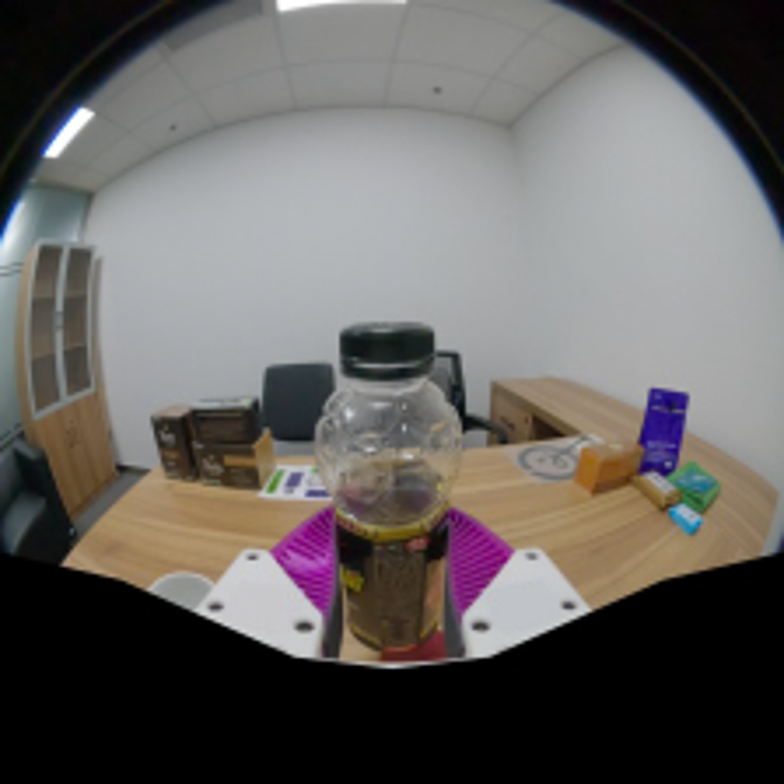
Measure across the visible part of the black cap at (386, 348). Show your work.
Physical size: about 1.7 cm
Endpoints: (386, 323), (386, 379)
Apparent size = 379 - 323 = 56 px
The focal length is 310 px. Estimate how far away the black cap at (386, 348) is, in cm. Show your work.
Distance from the camera = focal length * physical size / apparent size = 310 * 1.7 / 56 = 9.4 cm
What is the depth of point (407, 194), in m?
1.52
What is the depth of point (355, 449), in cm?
9.4
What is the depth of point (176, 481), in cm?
52.7
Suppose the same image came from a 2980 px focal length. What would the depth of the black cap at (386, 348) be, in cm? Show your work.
Distance from the camera = focal length * physical size / apparent size = 2980 * 1.7 / 56 = 90.5 cm
